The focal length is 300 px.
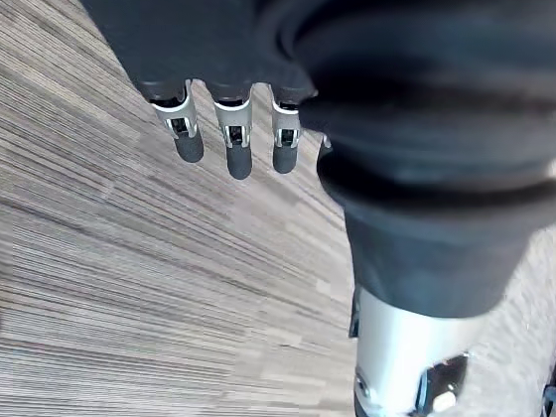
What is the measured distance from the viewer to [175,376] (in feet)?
2.33

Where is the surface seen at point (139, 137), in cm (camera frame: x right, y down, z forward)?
(-26.5, -13.5, 57.4)

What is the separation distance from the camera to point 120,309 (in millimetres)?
609

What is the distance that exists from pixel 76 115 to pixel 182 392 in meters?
0.65

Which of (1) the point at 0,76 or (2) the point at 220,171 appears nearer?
(1) the point at 0,76

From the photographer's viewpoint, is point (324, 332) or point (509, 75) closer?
point (509, 75)

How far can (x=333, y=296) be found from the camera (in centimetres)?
103.8

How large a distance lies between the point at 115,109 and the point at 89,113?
1.66 inches

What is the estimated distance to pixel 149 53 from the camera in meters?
0.06

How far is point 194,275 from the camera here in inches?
27.43

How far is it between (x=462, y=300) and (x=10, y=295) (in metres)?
0.66

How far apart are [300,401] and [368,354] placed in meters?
1.08

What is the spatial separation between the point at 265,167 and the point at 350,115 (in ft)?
2.37

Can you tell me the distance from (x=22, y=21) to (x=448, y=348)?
2.128 feet

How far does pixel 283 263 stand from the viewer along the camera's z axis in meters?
0.86

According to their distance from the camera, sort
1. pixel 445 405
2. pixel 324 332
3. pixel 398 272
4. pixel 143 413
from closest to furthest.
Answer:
pixel 398 272
pixel 445 405
pixel 143 413
pixel 324 332

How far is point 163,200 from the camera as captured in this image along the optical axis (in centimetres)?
62.2

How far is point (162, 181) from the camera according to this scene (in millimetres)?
615

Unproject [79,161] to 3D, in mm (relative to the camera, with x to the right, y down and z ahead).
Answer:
(-345, -82, 522)

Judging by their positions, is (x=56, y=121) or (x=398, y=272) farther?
(x=56, y=121)

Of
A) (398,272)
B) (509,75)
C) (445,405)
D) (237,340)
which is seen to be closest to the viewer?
(509,75)

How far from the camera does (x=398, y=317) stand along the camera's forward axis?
9.0cm

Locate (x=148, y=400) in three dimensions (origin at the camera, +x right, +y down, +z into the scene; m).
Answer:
(-0.294, 0.436, 0.679)
